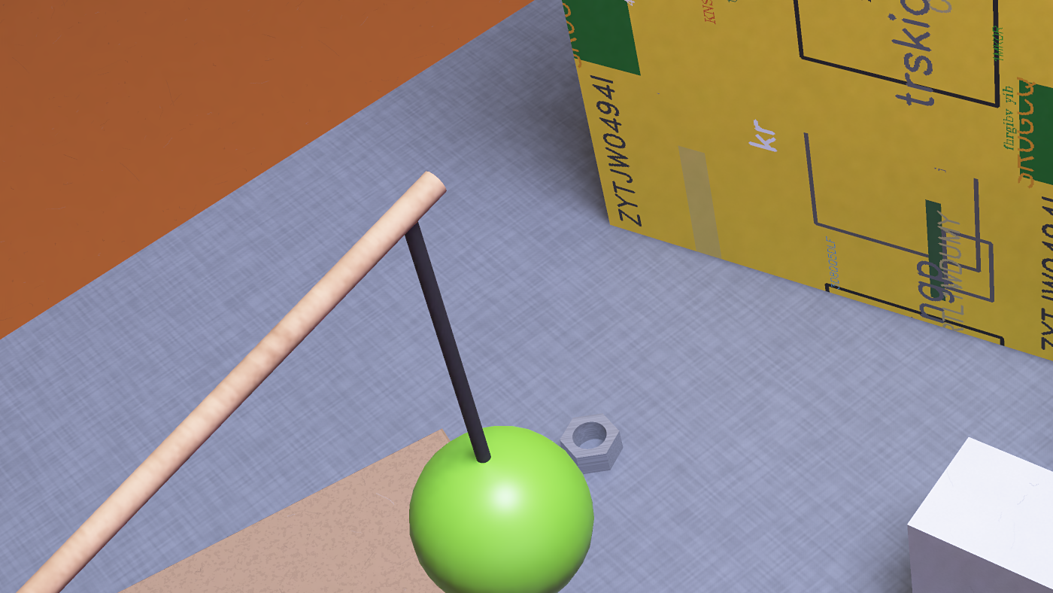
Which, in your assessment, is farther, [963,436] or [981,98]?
[963,436]

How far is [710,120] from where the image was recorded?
0.754 metres

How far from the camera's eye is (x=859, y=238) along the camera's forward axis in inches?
29.78

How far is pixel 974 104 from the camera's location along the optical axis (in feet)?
2.216

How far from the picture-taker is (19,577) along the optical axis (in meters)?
0.767

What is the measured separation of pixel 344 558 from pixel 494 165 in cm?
25.1

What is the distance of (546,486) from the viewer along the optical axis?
42.4cm

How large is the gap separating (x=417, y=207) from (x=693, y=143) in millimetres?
408

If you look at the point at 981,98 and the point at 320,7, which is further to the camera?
the point at 320,7

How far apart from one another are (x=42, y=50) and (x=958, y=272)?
6.118 ft

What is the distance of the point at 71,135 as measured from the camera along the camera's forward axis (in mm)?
2311

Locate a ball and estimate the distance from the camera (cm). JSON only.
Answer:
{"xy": [502, 515], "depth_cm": 42.0}

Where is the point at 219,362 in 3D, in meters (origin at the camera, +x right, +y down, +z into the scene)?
(-0.124, 0.027, 0.824)

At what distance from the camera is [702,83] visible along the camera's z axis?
2.435ft

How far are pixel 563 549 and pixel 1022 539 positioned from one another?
0.246 meters

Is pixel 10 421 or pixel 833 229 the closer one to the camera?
pixel 833 229

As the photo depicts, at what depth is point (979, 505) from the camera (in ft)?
2.084

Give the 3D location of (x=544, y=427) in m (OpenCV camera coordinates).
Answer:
(0.007, 0.049, 0.770)
